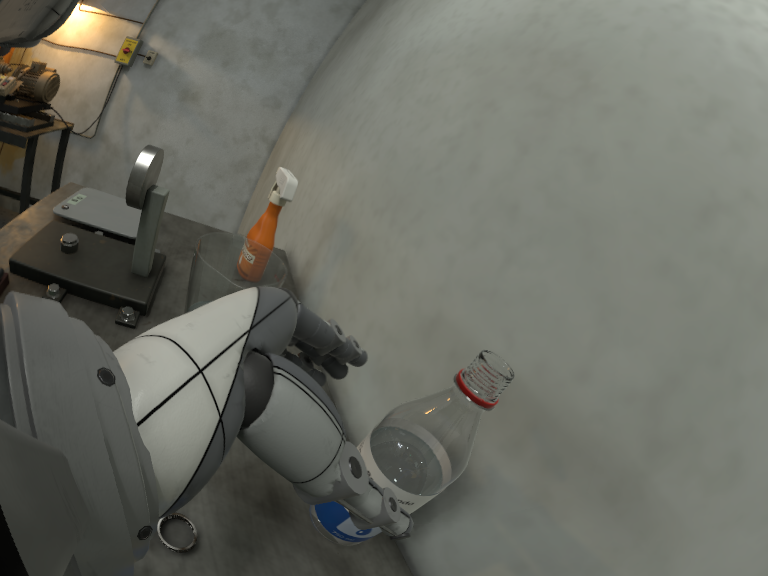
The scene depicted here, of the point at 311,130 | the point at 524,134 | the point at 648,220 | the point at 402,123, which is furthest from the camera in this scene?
the point at 311,130

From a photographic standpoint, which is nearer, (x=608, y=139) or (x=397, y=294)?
(x=608, y=139)

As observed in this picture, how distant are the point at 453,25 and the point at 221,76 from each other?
5.426ft

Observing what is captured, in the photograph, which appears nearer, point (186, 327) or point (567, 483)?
point (186, 327)

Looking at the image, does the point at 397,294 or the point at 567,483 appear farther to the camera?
the point at 397,294

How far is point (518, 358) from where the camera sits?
228 mm

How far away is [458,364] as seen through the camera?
0.904 feet

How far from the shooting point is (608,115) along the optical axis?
192mm

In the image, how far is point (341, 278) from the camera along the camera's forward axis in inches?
19.76

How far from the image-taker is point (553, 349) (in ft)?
0.674

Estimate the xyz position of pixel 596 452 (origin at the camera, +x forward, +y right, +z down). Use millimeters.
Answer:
(153, 149, 116)

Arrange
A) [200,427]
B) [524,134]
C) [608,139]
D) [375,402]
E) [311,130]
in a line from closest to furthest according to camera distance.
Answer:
[200,427] → [608,139] → [524,134] → [375,402] → [311,130]

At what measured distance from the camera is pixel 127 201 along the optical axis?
27.7 cm

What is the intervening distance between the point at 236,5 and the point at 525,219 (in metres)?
2.132

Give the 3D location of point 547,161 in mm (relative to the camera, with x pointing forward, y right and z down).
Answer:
(243, 157, -121)

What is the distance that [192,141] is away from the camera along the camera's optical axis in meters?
1.497

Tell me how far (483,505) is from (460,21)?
753 mm

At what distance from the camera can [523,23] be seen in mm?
290

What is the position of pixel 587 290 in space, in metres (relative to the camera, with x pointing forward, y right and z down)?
(0.194, 0.155, 0.002)

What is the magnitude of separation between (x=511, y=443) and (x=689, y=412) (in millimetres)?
143

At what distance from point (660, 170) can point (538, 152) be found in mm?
126

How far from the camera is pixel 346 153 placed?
0.646m

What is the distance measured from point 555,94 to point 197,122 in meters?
1.997
